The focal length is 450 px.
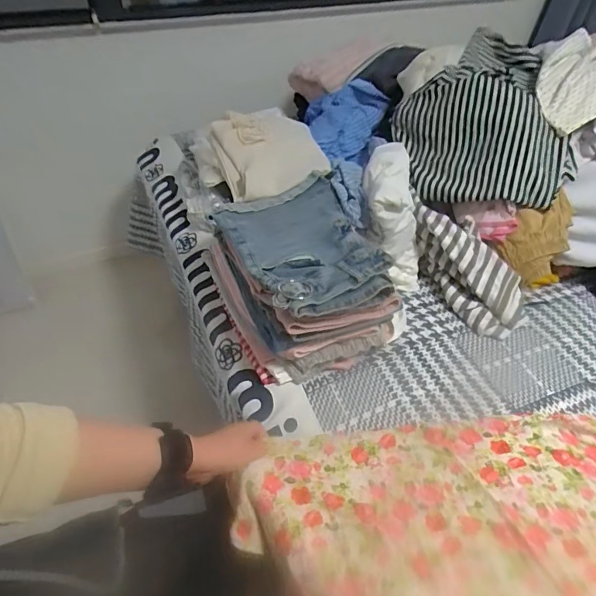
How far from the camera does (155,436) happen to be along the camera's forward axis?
449 millimetres

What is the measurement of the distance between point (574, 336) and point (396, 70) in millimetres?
715

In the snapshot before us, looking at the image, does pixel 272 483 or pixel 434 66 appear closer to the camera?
pixel 272 483

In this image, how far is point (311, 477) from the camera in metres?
0.557

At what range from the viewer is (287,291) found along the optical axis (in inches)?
23.13

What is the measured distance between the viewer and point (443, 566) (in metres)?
0.497

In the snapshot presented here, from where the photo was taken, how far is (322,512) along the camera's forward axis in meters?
0.535

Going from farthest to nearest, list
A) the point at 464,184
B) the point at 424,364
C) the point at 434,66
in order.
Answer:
1. the point at 434,66
2. the point at 464,184
3. the point at 424,364

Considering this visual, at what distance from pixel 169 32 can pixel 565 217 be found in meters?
1.020

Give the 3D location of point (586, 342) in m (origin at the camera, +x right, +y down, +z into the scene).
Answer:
(0.489, 0.076, 0.760)

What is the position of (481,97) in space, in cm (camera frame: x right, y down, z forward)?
(34.1, -37.3, 83.2)

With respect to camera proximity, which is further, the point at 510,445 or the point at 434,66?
the point at 434,66

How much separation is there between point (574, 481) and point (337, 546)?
32.1 cm

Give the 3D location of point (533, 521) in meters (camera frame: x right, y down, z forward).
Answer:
(0.282, 0.267, 0.536)

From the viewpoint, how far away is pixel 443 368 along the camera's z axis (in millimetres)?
694

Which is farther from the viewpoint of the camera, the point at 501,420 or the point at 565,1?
the point at 565,1

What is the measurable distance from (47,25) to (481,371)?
1.261 meters

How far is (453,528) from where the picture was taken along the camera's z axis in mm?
528

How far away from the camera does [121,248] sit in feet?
5.025

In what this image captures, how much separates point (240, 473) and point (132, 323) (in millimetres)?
1341

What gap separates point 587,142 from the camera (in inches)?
31.73

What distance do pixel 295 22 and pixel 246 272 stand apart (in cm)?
103.7

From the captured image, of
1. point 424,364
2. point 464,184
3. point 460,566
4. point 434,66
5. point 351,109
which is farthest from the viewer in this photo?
point 351,109
